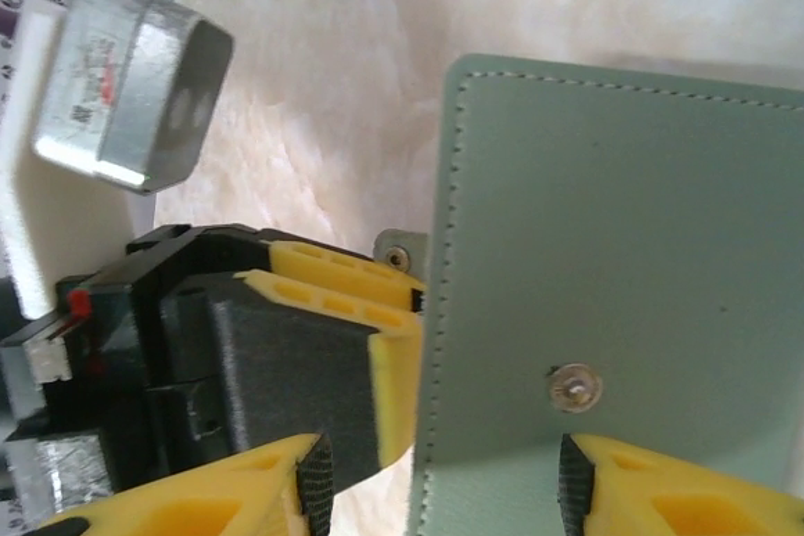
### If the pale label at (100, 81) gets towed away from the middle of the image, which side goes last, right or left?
Right

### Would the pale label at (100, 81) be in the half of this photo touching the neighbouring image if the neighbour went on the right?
No

